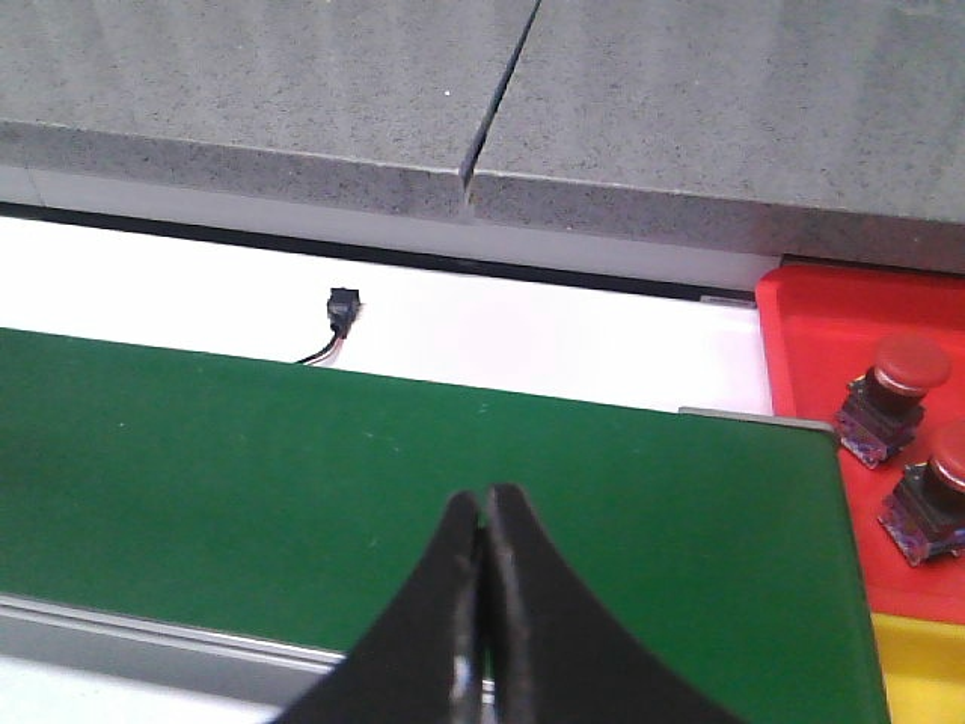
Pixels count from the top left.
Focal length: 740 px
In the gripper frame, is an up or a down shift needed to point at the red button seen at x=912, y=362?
Down

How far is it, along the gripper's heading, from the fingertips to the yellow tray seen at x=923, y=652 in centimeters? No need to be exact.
18cm

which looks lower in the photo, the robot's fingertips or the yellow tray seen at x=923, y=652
The yellow tray seen at x=923, y=652

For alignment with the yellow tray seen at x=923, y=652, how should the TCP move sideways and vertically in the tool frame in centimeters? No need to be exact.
Right: 20cm, down: 18cm

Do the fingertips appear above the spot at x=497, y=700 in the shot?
Yes

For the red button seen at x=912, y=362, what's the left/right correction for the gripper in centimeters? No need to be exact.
Right: 22cm

